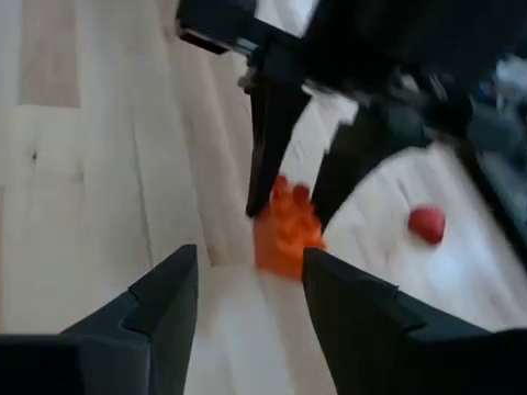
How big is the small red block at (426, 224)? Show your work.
Physical size ≈ 3.5 cm
Edges: (423, 239), (430, 206)
Size in pixels = sqrt((430 - 423)^2 + (239 - 206)^2) = 34 px
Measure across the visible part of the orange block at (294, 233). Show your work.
Physical size ≈ 3.7 cm
Edges: (260, 215), (320, 247)
Size in pixels = sqrt((320 - 260)^2 + (247 - 215)^2) = 68 px
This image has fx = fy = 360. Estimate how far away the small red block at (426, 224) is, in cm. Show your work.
Distance from the camera = focal length * physical size / size in pixels = 360 * 3.5 / 34 = 37.1 cm
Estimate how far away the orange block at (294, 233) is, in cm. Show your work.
Distance from the camera = focal length * physical size / size in pixels = 360 * 3.7 / 68 = 19.6 cm
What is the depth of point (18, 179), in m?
0.249
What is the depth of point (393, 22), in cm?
14.0
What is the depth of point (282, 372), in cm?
25.4
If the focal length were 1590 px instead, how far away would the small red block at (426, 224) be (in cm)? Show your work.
Distance from the camera = focal length * physical size / size in pixels = 1590 * 3.5 / 34 = 163.7 cm
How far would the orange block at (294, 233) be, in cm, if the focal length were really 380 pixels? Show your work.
Distance from the camera = focal length * physical size / size in pixels = 380 * 3.7 / 68 = 20.7 cm
